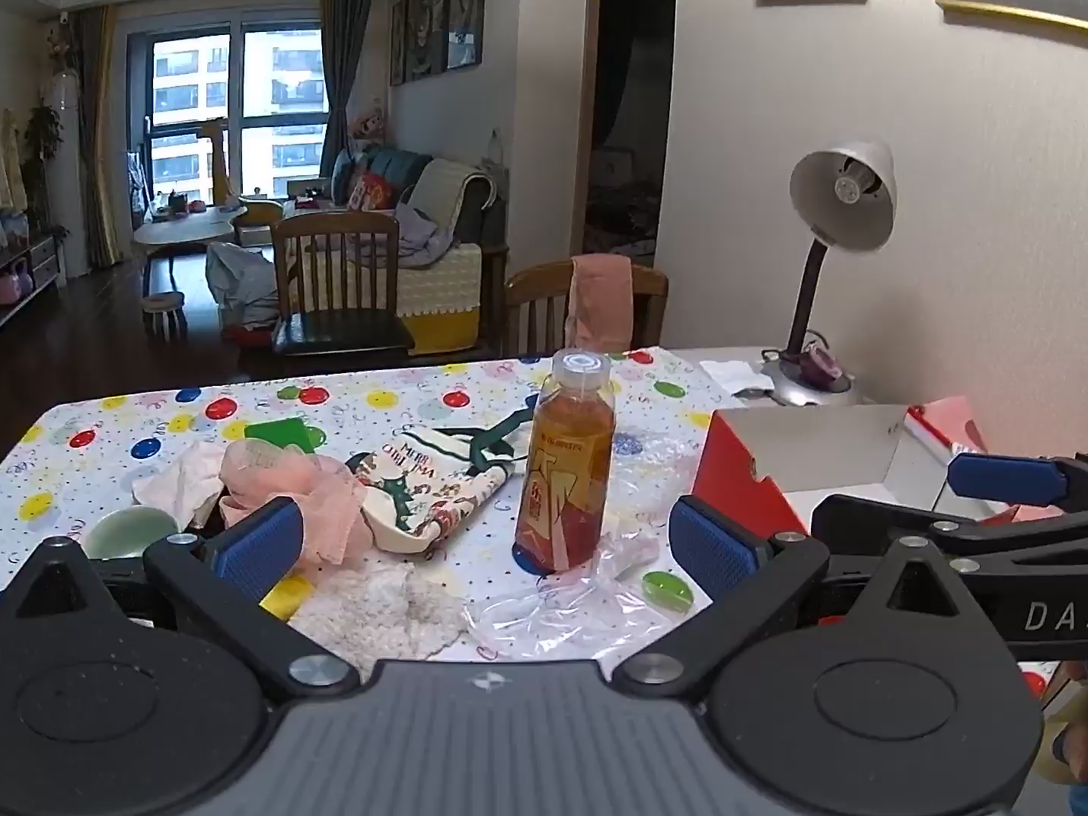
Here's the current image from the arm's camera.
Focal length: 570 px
Sliding the bottle near (x=558, y=537) straight sideways in the image until it meets the lamp near (x=841, y=189), which direction would it travel: right or left? Right.
In a left-right mirrored copy of the photo, which side of the lamp near (x=841, y=189) is the bottle near (x=558, y=537) on, right or left? Right.
If a scanner read this picture from top to bottom, which of the lamp near (x=841, y=189) or the bottle near (x=558, y=537) would get scanned last? The bottle.
